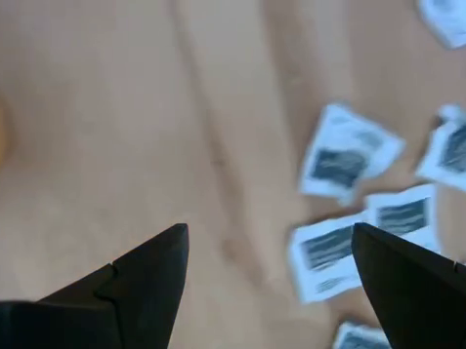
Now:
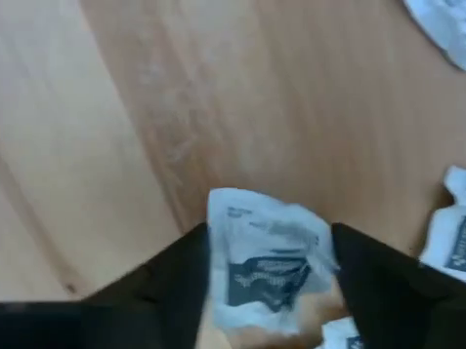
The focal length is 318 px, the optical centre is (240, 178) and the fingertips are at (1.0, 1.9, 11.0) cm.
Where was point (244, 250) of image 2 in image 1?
[333, 144]
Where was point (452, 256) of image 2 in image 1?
[443, 159]
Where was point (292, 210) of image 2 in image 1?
[372, 124]
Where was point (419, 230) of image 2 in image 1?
[423, 142]
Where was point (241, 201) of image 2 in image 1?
[343, 114]
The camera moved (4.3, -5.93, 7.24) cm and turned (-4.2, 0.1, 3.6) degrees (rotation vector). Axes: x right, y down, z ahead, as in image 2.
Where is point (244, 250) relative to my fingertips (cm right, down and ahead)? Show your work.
Match in image 1: (333, 144)
Lens distortion: small
Without the rotation = (333, 144) rotated by (4.2, -0.1, -3.6) degrees = (330, 114)
Shift in y = 114 - 250 = -136 px
Pixels from centre = 114 - 178 = -64 px
Depth = (focal length * move down - pixels from centre * move ahead) / shift = (318 * (-5.93) - (-64) * 7.24) / (-136) = (-1885.74 - (-463.36)) / (-136) = -1422.38 / (-136) = 10.5 cm
Right of the camera = (x - centre x) * depth / focal length = (244 - 240) * 10.5 / 318 = 0.1 cm
Down from the camera = (y - centre y) * depth / focal length = (250 - 178) * 10.5 / 318 = 2.4 cm
From the fingertips = (right, down, depth) - fingertips = (0.1, 2.4, 10.5) - (1.0, 1.9, 11.0) = (-0.9, 0.5, -0.5) cm
Is that point where the fingertips would close? yes
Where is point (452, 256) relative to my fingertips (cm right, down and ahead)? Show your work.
Match in image 1: (443, 159)
Lens distortion: small
Without the rotation = (443, 159) rotated by (4.2, -0.1, -3.6) degrees = (442, 123)
Shift in y = 123 - 256 = -133 px
Pixels from centre = 123 - 178 = -55 px
Depth = (focal length * move down - pixels from centre * move ahead) / shift = (318 * (-5.93) - (-55) * 7.24) / (-133) = (-1885.74 - (-398.2)) / (-133) = -1487.54 / (-133) = 11.2 cm
Right of the camera = (x - centre x) * depth / focal length = (452 - 240) * 11.2 / 318 = 7.5 cm
Down from the camera = (y - centre y) * depth / focal length = (256 - 178) * 11.2 / 318 = 2.7 cm
From the fingertips = (right, down, depth) - fingertips = (7.5, 2.7, 11.2) - (1.0, 1.9, 11.0) = (6.5, 0.8, 0.2) cm
Is that point where the fingertips would close? no
